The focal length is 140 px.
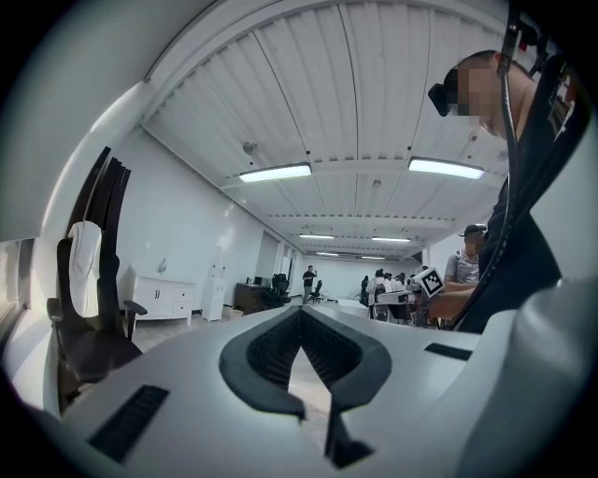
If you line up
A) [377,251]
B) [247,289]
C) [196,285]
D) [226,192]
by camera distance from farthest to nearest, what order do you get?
[377,251]
[247,289]
[226,192]
[196,285]

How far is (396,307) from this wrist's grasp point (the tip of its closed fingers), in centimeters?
37.7

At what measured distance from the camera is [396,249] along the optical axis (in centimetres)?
466.3

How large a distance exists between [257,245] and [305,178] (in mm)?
2772

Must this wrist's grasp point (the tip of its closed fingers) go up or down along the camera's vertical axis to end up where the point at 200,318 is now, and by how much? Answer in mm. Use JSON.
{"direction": "down", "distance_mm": 1548}

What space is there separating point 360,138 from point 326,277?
4.41m

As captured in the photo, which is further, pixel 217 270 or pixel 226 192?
pixel 226 192

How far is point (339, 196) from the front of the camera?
2.92 meters

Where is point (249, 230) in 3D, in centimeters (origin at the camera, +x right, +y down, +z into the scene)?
(-148.7, -22.5, 405.0)

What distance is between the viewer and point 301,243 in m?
5.04

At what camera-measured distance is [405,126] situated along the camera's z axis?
118.0 centimetres

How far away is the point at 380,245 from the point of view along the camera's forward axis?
4602 mm

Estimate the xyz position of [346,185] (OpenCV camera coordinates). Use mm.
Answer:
(892, -999, 2527)

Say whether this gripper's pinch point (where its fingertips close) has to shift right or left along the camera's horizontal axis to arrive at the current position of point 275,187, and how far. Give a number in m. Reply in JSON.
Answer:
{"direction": "left", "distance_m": 0.527}

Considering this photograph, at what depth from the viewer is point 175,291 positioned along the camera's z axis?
1.68 meters

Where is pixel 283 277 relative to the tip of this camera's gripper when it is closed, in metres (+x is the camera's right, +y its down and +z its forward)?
(-0.461, 1.108, 3.875)

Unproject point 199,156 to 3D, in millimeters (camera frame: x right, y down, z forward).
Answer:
(-1877, -1536, 2123)

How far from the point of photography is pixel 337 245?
491.7 cm

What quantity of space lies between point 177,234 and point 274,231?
124.28 inches

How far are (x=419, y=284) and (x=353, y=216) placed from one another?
360.9 cm

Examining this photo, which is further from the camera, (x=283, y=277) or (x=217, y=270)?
(x=283, y=277)

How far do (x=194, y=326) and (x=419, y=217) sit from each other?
212.83 inches

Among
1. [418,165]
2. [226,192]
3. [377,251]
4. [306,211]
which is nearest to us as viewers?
[418,165]

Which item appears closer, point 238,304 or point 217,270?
point 217,270

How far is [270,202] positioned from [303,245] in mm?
2089

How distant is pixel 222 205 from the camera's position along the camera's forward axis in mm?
3086

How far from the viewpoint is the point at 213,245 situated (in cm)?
289.5
